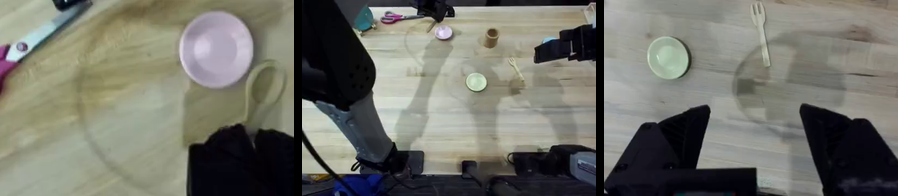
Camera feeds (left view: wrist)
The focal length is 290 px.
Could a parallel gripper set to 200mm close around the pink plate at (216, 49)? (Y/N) Y
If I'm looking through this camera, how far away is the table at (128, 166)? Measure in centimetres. 34.8cm
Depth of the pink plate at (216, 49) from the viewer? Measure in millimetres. 319mm
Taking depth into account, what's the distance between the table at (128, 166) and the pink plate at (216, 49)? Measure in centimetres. 16.9cm
